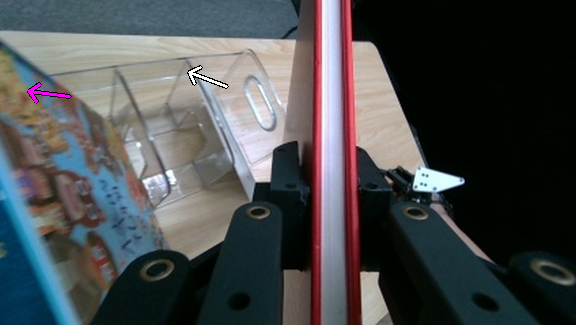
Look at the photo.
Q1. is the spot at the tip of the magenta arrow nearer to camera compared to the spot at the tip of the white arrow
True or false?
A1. True.

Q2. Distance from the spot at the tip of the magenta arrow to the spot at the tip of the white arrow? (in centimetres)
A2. 19.7 cm.

